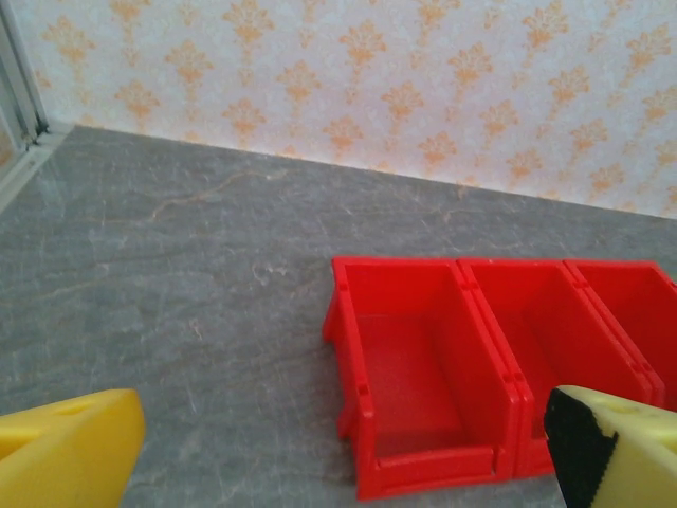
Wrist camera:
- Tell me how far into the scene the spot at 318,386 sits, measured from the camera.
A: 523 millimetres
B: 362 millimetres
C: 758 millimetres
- B
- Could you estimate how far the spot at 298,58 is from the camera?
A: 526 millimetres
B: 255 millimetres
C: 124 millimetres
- A
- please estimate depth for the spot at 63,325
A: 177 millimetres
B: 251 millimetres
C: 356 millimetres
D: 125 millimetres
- C
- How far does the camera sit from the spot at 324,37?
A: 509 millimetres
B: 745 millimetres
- A
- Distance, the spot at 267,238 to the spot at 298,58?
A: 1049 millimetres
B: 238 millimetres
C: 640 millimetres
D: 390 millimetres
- B
